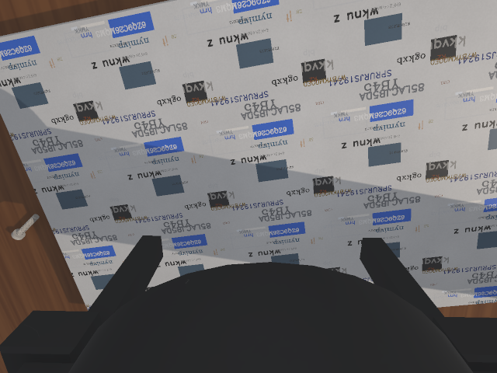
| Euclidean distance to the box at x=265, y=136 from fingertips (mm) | 55 |
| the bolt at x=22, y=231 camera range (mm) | 206 |
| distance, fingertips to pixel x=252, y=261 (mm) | 51 |
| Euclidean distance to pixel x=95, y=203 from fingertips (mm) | 101 |
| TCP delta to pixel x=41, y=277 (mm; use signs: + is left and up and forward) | (164, -72, 73) |
